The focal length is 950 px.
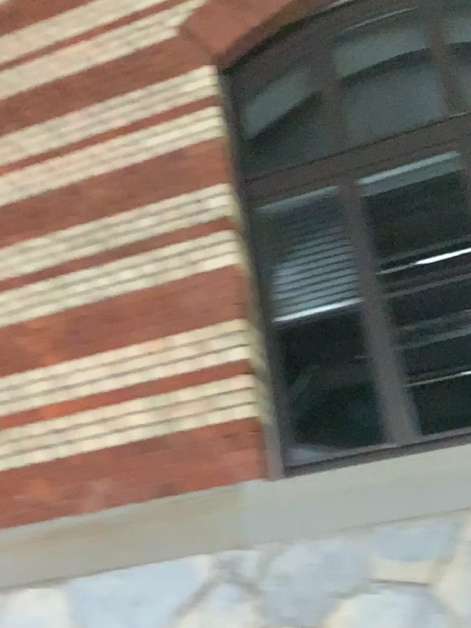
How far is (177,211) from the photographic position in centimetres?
489

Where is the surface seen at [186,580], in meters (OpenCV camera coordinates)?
(-0.20, 1.10, 3.93)

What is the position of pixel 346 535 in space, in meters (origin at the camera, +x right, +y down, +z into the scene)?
(0.44, 0.87, 3.78)

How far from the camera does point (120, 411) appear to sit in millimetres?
4522

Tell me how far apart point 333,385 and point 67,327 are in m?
1.39

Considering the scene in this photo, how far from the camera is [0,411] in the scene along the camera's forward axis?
4.76m

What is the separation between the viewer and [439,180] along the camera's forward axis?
15.5 ft

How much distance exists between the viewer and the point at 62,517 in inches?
172

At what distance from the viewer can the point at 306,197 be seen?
16.1 feet

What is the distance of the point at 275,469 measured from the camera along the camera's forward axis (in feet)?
13.9

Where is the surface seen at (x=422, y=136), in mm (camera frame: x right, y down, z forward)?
(934, -894, 4851)

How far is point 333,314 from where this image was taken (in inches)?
182

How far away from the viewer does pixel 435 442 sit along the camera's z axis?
4177mm
